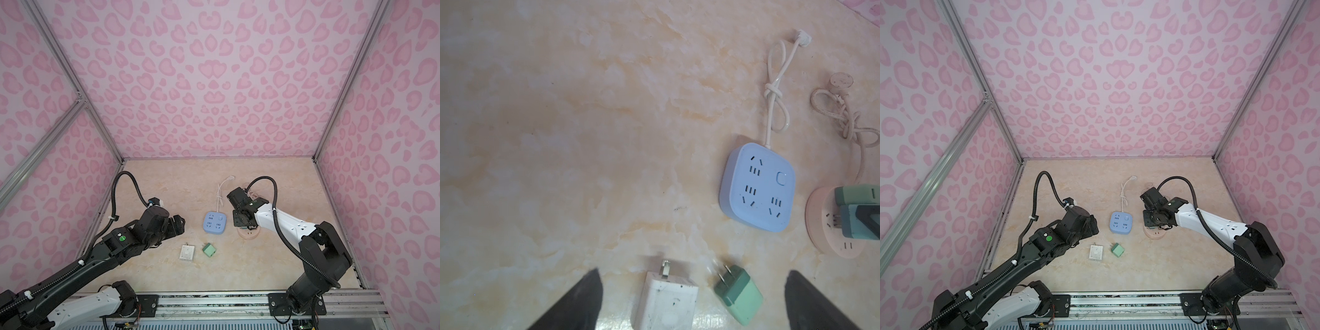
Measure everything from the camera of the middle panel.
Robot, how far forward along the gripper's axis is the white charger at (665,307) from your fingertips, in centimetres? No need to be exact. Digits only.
6
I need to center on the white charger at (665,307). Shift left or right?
left
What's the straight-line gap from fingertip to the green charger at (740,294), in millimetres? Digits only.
183
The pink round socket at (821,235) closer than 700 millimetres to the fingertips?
yep
